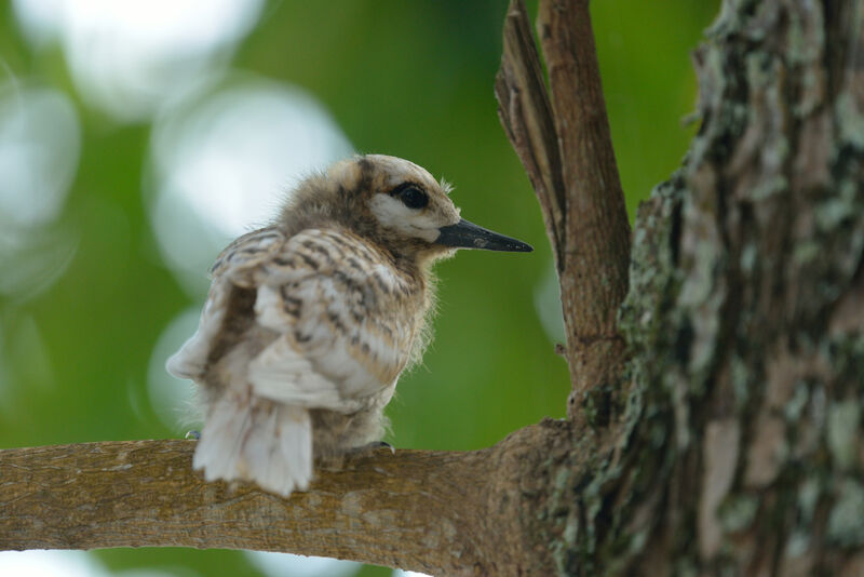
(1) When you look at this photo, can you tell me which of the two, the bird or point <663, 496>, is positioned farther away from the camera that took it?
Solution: bird
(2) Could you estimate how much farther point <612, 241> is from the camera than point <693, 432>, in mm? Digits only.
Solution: 82
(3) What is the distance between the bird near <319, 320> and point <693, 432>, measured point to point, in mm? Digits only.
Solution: 141
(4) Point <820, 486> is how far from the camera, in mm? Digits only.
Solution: 342
